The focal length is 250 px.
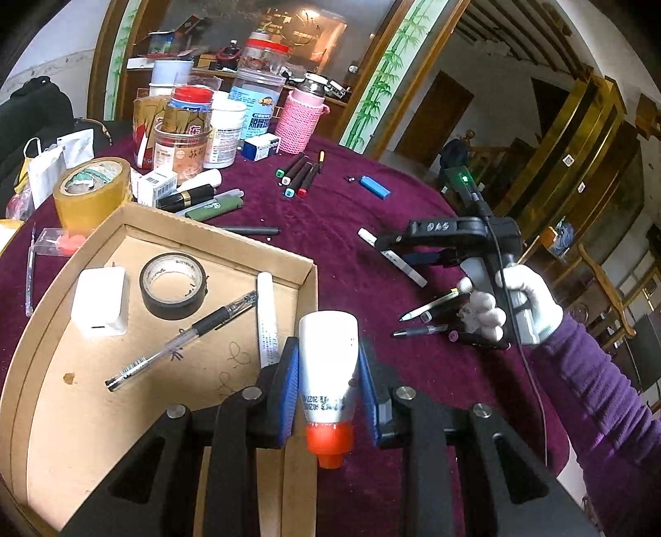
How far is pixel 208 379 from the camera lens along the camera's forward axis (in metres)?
0.156

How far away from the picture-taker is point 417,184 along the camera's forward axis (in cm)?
73.3

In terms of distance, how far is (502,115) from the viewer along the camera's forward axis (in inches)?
131.48

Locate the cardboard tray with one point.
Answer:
(36,314)

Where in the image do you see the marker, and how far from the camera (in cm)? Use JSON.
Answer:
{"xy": [393, 259], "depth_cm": 36.2}

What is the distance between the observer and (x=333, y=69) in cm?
99.5

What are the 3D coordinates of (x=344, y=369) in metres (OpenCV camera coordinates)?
(0.007, 0.038, 0.102)

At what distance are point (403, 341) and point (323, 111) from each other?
482mm

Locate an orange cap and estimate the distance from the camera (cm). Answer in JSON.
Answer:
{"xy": [330, 438], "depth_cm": 9.3}

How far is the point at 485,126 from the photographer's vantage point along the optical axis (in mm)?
3693

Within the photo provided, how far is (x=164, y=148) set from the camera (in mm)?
240

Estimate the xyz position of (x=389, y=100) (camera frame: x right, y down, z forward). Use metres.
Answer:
(0.339, -0.990, 1.141)

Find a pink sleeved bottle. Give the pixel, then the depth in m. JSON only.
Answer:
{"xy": [299, 119], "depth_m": 0.444}

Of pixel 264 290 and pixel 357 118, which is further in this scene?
pixel 357 118

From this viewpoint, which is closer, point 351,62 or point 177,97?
point 177,97

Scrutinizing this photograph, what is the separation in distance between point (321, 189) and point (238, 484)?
0.452 m

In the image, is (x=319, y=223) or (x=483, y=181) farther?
(x=483, y=181)

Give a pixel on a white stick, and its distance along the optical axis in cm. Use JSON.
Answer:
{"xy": [265, 319], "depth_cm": 19.8}

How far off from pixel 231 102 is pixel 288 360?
401 millimetres

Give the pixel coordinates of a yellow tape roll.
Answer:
[92, 191]

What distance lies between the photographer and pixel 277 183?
39.7cm

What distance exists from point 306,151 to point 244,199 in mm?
291

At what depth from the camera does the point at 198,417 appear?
0.224 ft
